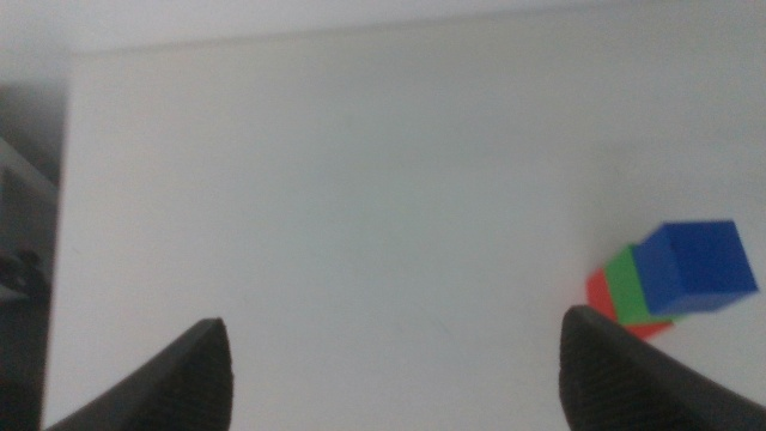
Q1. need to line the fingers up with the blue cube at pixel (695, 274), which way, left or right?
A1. Right, judging by the image.

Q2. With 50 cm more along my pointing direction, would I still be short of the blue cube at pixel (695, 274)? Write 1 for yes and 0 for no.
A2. 0

